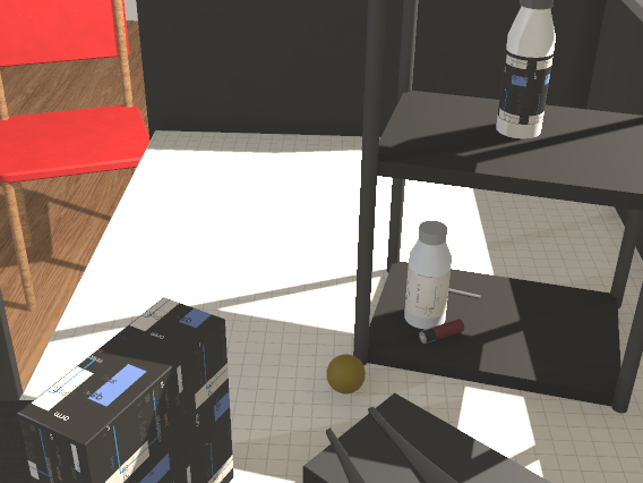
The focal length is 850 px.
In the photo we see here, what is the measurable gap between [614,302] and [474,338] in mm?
188

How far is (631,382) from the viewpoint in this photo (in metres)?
0.835

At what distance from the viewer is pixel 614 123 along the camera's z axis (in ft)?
2.876

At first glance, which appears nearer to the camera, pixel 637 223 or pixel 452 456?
pixel 452 456

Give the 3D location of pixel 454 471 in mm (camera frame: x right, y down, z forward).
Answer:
(117, 202, 752)

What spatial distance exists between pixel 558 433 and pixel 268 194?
57.6cm

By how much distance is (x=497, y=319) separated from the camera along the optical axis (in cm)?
96.2

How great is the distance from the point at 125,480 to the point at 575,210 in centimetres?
81.3

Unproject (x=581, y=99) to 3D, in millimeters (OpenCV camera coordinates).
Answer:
(420, -230, 1376)

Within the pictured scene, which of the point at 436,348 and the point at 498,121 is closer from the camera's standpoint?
the point at 498,121

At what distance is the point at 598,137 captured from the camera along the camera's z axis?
0.844m

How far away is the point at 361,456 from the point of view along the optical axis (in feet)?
2.512

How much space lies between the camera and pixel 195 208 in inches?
47.47

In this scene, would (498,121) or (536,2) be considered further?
(498,121)

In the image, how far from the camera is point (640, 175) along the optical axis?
774mm

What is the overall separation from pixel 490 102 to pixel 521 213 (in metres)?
0.321

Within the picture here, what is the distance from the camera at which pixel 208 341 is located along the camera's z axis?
2.194ft
